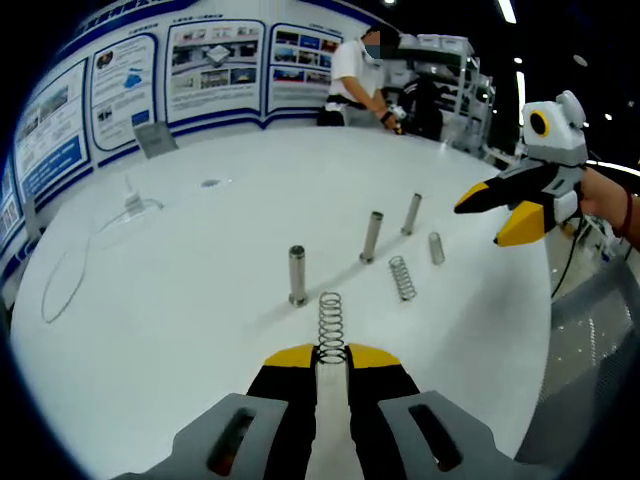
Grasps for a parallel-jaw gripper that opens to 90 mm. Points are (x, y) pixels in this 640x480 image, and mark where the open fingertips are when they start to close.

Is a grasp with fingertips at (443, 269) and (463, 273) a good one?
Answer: No

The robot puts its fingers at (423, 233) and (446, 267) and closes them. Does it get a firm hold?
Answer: No

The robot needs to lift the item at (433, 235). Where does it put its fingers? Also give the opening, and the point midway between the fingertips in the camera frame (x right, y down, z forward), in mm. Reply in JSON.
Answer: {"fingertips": [[425, 250], [445, 254]], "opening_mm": 30, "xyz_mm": [142, 9, 249]}

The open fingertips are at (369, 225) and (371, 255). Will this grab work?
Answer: Yes

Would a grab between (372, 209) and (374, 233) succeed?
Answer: No

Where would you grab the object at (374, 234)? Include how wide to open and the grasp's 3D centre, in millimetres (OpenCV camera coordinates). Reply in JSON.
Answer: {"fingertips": [[348, 243], [390, 234]], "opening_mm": 53, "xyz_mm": [46, -7, 217]}

